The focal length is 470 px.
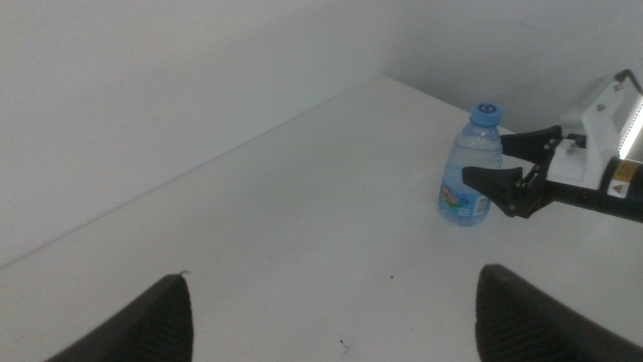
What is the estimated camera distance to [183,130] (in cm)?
67.9

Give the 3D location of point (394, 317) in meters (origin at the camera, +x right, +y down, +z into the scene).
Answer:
(0.079, 0.148, 0.509)

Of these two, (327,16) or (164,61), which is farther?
(327,16)

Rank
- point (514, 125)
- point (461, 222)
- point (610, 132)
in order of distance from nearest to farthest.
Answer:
point (610, 132) → point (461, 222) → point (514, 125)

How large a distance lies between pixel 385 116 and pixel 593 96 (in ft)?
1.334

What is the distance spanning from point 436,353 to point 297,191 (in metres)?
0.298

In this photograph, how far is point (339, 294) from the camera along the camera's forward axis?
0.535 metres

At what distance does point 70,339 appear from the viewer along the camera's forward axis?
499 millimetres

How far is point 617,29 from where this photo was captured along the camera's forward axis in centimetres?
70.6

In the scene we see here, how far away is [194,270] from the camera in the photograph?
1.881 feet

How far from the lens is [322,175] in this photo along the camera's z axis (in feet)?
2.302

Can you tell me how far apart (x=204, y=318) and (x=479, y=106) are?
0.385 meters

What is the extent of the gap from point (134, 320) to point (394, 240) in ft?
1.716

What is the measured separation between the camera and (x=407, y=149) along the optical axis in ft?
2.434

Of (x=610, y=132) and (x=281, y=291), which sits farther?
(x=281, y=291)

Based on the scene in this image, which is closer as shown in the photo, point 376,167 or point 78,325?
point 78,325

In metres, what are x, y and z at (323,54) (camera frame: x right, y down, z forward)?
(0.003, -0.216, 0.802)

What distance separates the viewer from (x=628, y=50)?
0.710 meters

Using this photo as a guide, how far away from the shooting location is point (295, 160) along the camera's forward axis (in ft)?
2.399

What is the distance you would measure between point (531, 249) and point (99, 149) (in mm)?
555

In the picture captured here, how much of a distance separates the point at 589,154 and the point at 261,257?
37.7 centimetres

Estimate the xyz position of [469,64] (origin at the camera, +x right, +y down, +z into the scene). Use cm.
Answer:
(29.3, -23.0, 93.3)

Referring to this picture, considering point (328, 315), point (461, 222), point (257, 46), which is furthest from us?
point (257, 46)
